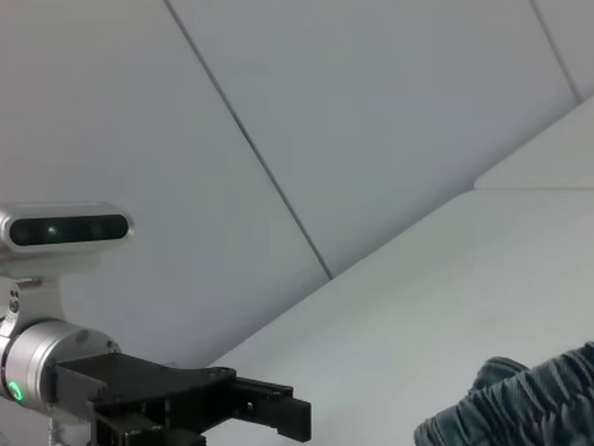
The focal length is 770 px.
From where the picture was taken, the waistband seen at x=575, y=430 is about 0.29 metres away.
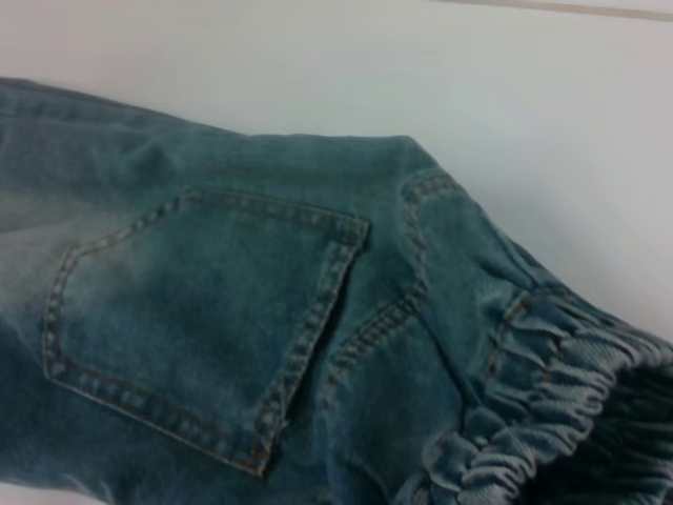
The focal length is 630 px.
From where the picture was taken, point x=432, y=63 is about 0.32 metres away.
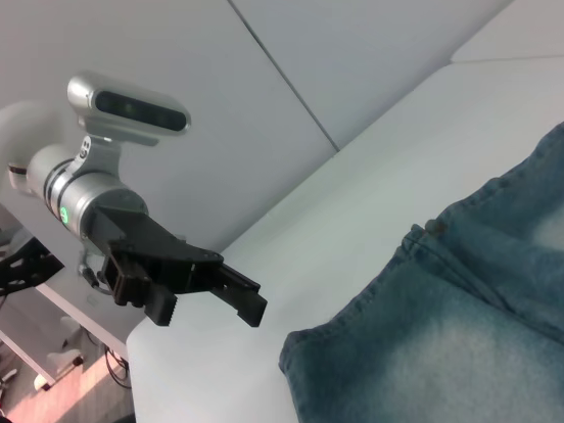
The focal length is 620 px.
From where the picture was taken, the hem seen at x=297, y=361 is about 0.52 metres away.
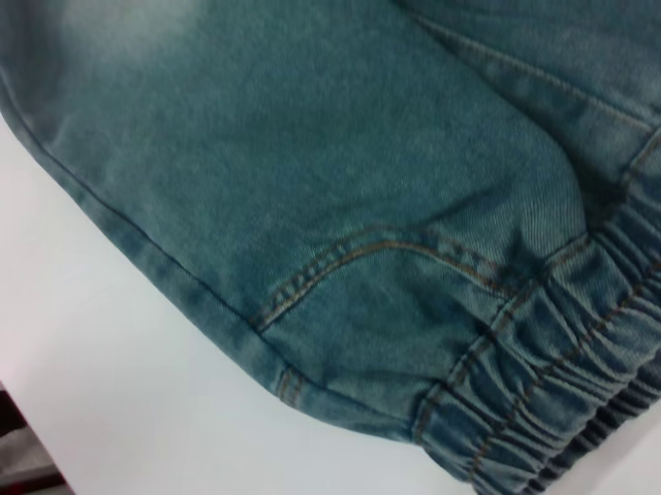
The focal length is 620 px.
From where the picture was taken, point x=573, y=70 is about 0.23 metres away.
